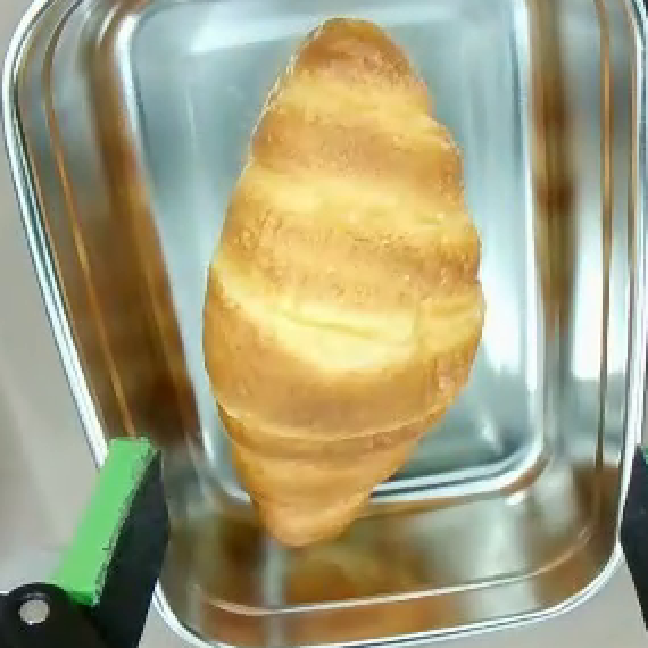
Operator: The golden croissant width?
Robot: Approx. 63 millimetres.
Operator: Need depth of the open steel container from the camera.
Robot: Approx. 166 millimetres.
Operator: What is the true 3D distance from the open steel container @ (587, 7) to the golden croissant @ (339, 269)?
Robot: Approx. 77 millimetres.
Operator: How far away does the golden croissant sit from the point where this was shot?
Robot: Approx. 176 millimetres.
